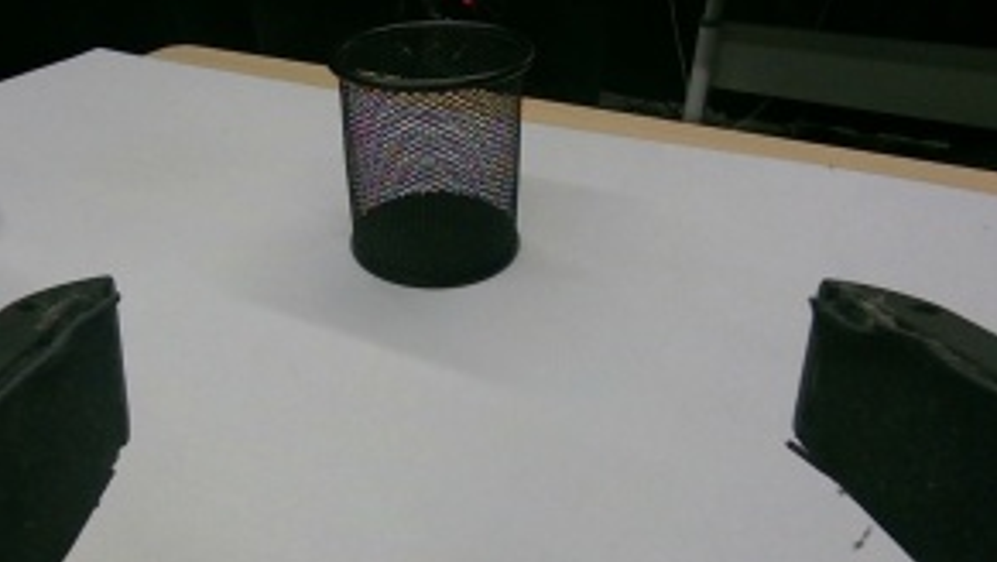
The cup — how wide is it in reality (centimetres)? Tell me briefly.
7.4 centimetres, roughly.
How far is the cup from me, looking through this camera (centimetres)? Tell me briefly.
It's about 29.9 centimetres away.
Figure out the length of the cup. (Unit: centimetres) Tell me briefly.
Looks like 12.8 centimetres.
